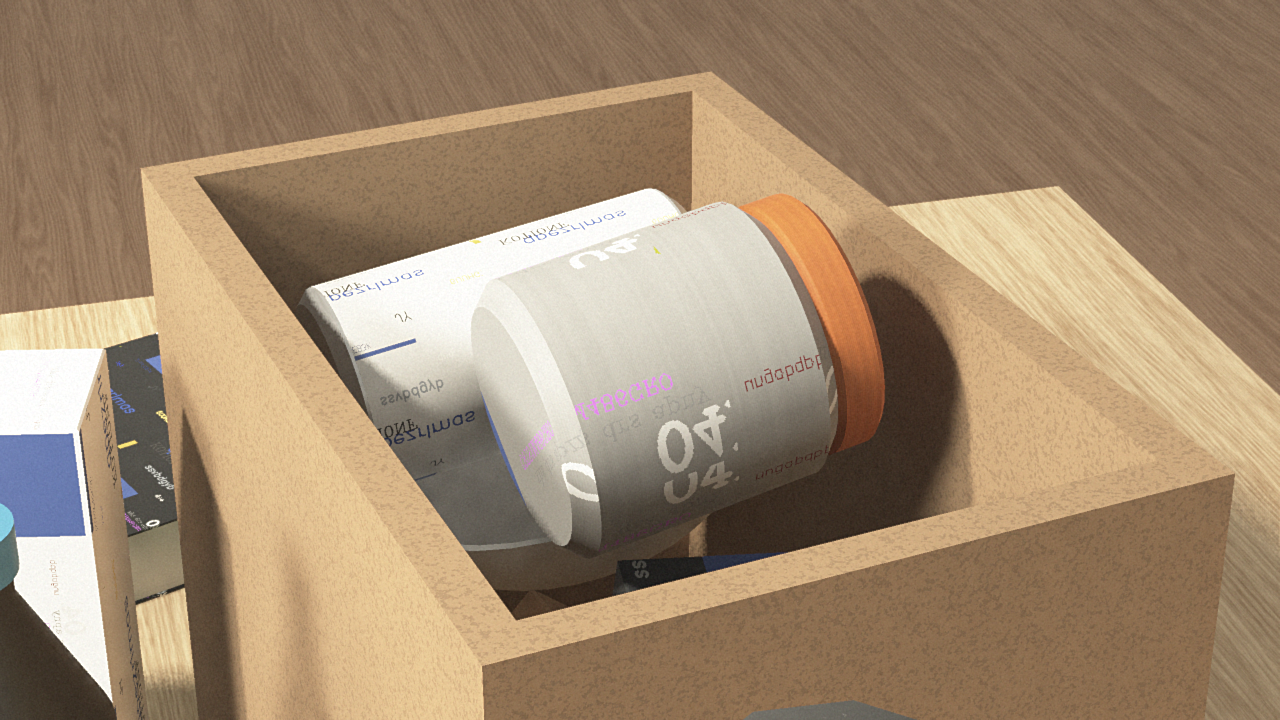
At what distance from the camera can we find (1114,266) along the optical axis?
1.23 meters

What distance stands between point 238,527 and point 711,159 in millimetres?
206

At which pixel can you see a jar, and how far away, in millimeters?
(676, 369), 666 millimeters

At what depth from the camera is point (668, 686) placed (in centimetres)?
57.2

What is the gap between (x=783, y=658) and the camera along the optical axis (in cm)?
58.3

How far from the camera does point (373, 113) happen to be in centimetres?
307.0

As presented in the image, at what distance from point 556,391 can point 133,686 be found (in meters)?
0.23

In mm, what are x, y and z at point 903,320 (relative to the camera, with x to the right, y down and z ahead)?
(78, -12, 737)

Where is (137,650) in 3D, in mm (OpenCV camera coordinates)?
(-166, 96, 826)

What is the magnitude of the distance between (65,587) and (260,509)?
77mm

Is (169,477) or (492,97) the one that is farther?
(492,97)

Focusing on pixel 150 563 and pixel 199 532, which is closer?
pixel 199 532

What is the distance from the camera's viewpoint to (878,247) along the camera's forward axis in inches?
29.24

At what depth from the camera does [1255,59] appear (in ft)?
10.57

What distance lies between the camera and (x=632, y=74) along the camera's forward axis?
3183 millimetres

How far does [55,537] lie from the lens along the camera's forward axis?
2.460 ft

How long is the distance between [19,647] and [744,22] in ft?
9.15

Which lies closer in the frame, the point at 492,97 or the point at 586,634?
the point at 586,634
